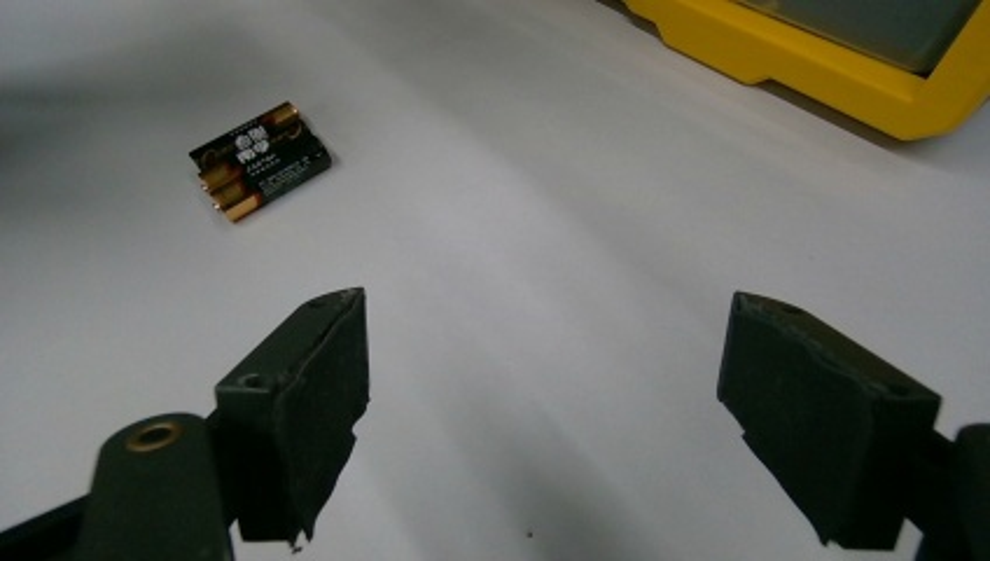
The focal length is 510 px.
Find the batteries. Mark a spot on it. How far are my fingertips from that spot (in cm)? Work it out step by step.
Where the fingertips would meet: pixel (534, 310), depth ≈ 11.2 cm
Batteries: pixel (258, 157), depth ≈ 21.6 cm
Ahead = object depth − fingertip depth = 21.6 − 11.2 = 10.4 cm
Right of the fingertips ≈ -11.0 cm
Down from the fingertips ≈ -5.9 cm
Distance = √(ahead² + right² + down²) = √(10.4² + (-11.0)² + (-5.9)²) = 16.2 cm
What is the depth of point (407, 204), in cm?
20.5
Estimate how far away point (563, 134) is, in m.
0.219
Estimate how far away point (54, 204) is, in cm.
22.9
